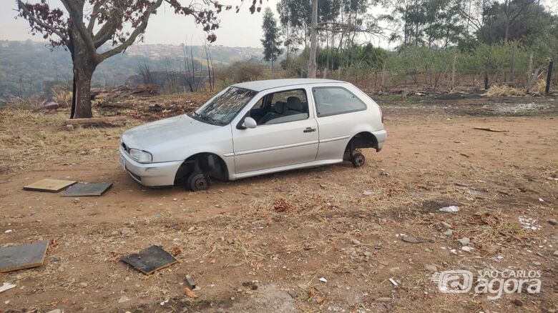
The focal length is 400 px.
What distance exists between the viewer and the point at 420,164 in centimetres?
672

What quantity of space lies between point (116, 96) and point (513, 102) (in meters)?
16.3

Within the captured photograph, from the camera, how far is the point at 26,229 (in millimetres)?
4176

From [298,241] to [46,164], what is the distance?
16.3ft

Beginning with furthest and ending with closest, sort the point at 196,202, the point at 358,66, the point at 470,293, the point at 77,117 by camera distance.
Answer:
1. the point at 358,66
2. the point at 77,117
3. the point at 196,202
4. the point at 470,293

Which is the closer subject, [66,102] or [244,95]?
[244,95]

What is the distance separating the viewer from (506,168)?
253 inches

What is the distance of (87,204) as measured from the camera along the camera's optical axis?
492 centimetres

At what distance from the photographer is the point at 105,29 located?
11.4m

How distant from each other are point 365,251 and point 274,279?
0.99 metres

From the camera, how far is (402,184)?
18.8 ft

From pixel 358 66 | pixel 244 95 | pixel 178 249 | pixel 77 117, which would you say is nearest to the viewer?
pixel 178 249

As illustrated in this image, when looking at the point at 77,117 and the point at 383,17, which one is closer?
the point at 77,117

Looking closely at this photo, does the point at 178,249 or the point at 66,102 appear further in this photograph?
the point at 66,102

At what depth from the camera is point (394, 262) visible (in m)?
3.60

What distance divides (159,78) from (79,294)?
2508cm

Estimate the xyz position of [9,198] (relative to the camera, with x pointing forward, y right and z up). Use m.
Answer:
(5.09, -3.42, -0.53)

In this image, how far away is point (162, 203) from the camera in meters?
4.96

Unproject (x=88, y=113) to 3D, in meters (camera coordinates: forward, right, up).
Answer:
(11.30, -5.37, 1.20)

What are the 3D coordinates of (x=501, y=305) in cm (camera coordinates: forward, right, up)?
(300, 166, -111)

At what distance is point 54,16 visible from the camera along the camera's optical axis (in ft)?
37.0

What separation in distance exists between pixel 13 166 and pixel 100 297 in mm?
4701

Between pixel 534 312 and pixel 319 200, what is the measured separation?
2.62 m
